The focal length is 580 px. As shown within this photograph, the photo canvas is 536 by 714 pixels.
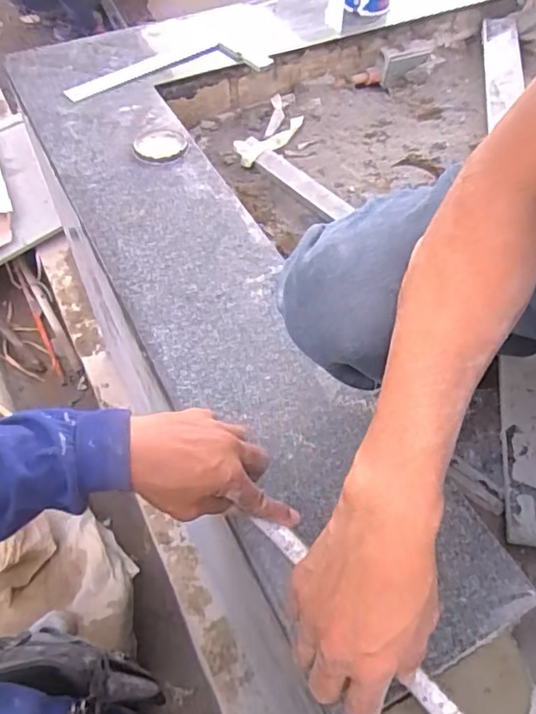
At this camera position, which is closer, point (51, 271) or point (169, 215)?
point (169, 215)

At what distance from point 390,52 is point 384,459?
1183 millimetres

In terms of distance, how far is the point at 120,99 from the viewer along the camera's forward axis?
1.054m

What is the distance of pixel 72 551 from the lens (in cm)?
154.5

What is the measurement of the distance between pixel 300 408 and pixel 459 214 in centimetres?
32.6

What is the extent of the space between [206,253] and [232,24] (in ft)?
2.159

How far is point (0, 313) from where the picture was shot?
230.8cm

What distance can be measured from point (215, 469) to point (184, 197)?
537 millimetres

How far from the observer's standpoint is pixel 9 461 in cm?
44.8

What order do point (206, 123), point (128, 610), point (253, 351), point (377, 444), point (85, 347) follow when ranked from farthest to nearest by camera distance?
1. point (85, 347)
2. point (128, 610)
3. point (206, 123)
4. point (253, 351)
5. point (377, 444)

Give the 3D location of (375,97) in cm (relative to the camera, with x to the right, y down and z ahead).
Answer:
(23.9, -57.8, 128.3)

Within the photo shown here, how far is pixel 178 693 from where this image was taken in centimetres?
151.7

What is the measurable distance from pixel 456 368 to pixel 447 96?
108.5cm

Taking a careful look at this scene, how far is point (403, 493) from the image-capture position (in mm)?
352

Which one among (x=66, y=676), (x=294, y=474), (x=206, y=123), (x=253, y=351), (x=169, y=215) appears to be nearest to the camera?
(x=66, y=676)

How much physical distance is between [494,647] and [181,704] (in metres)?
1.225

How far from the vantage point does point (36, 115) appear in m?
1.046

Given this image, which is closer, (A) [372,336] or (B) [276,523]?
(A) [372,336]

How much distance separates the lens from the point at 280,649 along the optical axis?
1.360 metres

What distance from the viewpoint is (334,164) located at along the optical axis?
1.123 meters

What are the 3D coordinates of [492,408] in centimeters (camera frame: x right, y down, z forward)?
(29.4, 6.7, 76.0)

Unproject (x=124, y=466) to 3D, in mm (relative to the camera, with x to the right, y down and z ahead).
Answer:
(-113, 86, 463)

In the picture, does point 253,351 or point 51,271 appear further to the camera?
point 51,271
